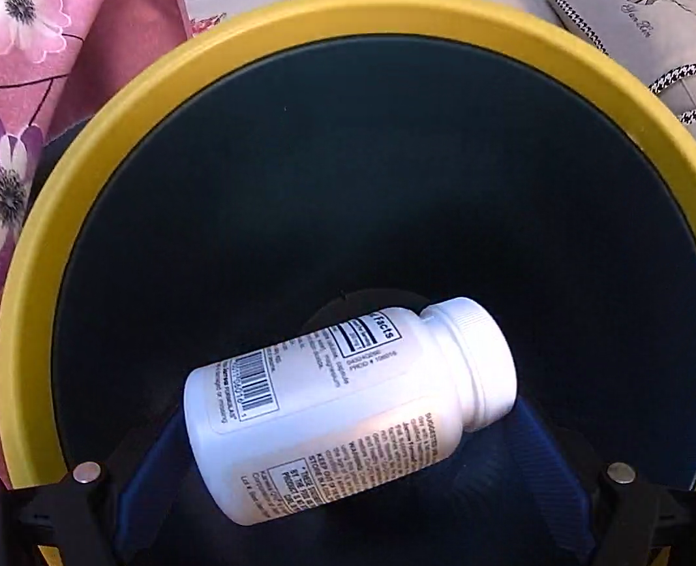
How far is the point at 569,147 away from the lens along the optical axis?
13.2 cm

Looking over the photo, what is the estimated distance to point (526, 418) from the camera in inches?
3.79

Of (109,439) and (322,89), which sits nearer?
(109,439)

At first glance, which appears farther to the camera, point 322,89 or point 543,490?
point 322,89

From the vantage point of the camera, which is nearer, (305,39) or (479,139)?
(305,39)

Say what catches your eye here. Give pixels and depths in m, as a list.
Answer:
- white pill bottle [351, 405]: 0.088 m

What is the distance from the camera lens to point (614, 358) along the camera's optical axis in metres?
0.135

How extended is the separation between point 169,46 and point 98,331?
36.3 cm

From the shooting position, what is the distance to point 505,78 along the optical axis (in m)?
0.127

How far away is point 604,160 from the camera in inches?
4.81

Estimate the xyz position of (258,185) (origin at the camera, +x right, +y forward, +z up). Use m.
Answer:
(-0.038, 0.165, 0.042)

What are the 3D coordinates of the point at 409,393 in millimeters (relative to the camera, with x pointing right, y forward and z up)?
(14, 90, -26)

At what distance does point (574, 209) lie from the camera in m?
0.147

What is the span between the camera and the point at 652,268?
0.116 m

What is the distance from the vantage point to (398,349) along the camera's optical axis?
3.74 inches

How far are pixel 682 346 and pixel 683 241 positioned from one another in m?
0.035

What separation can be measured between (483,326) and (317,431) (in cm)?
5.0

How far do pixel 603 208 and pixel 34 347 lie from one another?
20.3 cm
